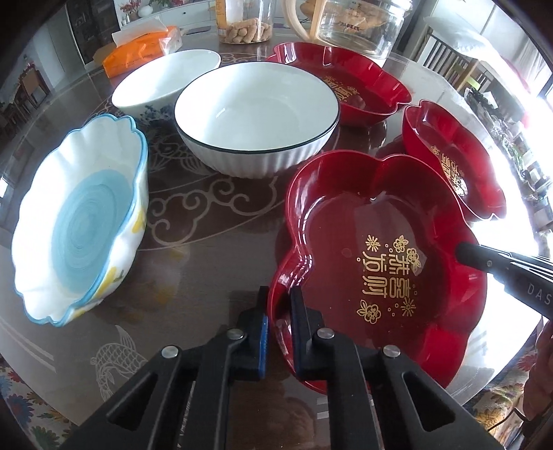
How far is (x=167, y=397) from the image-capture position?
0.045 m

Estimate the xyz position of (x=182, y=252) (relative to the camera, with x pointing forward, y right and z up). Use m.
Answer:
(0.140, -0.069, -0.010)

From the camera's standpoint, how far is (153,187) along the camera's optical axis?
0.154m

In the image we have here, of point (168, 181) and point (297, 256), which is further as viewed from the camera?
point (168, 181)

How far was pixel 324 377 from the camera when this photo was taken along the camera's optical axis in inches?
2.56

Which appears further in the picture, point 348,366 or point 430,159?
point 430,159

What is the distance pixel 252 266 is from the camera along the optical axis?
142 millimetres

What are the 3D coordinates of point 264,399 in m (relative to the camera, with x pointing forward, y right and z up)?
(0.112, -0.010, -0.108)

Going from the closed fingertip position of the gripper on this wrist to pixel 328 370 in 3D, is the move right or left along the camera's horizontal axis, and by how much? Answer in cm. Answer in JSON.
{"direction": "right", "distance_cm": 1.8}

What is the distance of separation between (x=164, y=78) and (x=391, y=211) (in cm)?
26.6

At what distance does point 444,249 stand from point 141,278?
247 millimetres

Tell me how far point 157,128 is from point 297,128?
0.445 ft

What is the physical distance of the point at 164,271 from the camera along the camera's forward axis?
0.134 metres

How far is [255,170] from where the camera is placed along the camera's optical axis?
118mm

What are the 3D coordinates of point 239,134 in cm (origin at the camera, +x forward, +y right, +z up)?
(14.9, -3.1, 8.0)

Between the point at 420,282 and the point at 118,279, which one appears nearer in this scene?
the point at 118,279

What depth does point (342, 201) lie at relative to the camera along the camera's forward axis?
0.512ft

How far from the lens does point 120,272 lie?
0.104m

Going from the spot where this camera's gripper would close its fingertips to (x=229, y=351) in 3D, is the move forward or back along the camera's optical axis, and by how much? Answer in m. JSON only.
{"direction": "back", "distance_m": 0.063}

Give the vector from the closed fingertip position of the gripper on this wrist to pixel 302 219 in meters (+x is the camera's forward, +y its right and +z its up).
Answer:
(0.014, 0.016, 0.047)

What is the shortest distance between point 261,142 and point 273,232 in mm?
69

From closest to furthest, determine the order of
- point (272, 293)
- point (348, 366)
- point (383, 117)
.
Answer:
point (348, 366), point (272, 293), point (383, 117)

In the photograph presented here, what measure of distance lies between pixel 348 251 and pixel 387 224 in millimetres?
44

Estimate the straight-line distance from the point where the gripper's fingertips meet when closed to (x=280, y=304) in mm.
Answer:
19

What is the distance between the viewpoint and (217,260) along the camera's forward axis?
0.461 feet

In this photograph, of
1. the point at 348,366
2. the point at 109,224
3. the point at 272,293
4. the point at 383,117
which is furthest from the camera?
the point at 383,117

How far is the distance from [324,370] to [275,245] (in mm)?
95
